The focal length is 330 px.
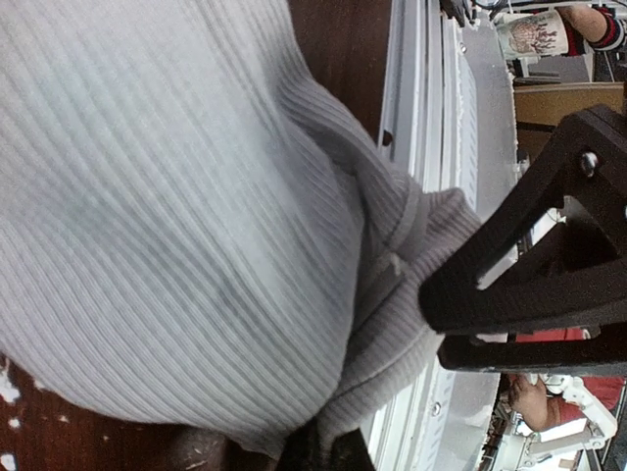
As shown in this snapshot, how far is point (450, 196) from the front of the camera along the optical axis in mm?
96

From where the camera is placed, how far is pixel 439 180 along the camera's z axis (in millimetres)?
184

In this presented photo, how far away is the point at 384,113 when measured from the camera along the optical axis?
5.99 inches

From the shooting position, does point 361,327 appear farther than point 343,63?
No

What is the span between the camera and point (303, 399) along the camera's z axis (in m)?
0.063

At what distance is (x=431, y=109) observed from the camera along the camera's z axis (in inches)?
6.98

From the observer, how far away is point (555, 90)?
2064 mm

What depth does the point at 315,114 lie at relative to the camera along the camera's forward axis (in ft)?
0.220

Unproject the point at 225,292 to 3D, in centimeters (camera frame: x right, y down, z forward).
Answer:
(-1.5, 0.7, 4.8)

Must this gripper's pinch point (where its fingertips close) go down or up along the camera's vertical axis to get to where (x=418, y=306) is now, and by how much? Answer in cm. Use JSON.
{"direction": "up", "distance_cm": 3.6}

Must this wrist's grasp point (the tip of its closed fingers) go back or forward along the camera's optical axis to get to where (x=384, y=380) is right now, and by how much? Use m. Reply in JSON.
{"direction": "back", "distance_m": 0.018}

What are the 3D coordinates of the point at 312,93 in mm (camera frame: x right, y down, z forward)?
(-2, -34, 68)

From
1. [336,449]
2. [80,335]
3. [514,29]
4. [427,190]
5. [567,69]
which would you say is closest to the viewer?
[80,335]

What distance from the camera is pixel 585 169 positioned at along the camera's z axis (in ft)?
0.237

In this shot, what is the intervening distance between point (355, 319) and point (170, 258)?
55mm

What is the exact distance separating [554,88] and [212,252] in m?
3.111

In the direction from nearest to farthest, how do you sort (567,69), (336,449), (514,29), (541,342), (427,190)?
(336,449), (541,342), (427,190), (514,29), (567,69)

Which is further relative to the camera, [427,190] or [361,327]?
[427,190]

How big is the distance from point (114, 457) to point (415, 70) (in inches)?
8.06

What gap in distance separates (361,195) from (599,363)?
99mm

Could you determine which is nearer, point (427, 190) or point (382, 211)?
point (382, 211)

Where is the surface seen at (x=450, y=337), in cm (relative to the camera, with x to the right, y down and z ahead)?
(4.4, 3.2, 10.6)

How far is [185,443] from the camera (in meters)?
0.064

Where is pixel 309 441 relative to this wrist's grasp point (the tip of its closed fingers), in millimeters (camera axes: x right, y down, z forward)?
(-4, -6, -25)

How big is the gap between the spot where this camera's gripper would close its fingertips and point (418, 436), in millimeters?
123

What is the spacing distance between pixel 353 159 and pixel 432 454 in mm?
245

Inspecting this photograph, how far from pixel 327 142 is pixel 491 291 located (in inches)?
2.10
